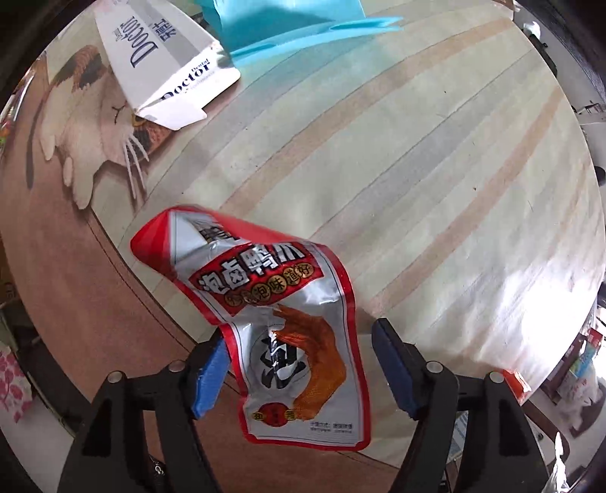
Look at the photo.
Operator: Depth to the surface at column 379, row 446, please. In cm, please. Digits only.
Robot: 16.5
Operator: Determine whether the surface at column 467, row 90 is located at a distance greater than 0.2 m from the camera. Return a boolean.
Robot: False
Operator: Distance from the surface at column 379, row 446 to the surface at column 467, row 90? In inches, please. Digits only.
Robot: 12.5
